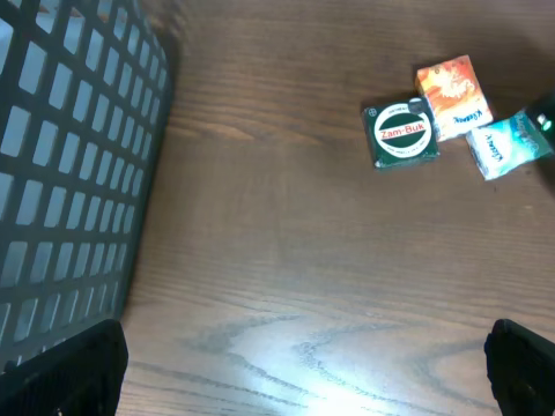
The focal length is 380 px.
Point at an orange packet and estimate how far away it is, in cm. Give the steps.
Position in the image: (446, 81)
Edges: (439, 64), (467, 132)
Size in the image = √((467 − 439)² + (132 − 64)²) = 74 px
Actual size ≈ 7.5 cm
Distance = focal length × actual size ÷ size in the image = 380 × 7.5 ÷ 74 = 38.5 cm
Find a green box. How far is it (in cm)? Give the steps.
Position in the image: (398, 121)
Edges: (367, 140), (433, 127)
Size in the image = √((433 − 367)² + (140 − 127)²) = 67 px
Actual size ≈ 6.6 cm
Distance = focal length × actual size ÷ size in the image = 380 × 6.6 ÷ 67 = 37.4 cm
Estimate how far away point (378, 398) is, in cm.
36.6
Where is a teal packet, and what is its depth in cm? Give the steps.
Position in the image: (509, 143)
Edges: (498, 122), (518, 165)
Size in the image = √((518 − 498)² + (165 − 122)²) = 47 px
Actual size ≈ 4.5 cm
Distance = focal length × actual size ÷ size in the image = 380 × 4.5 ÷ 47 = 36.4 cm
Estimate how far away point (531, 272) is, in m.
0.371
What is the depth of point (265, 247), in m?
0.391
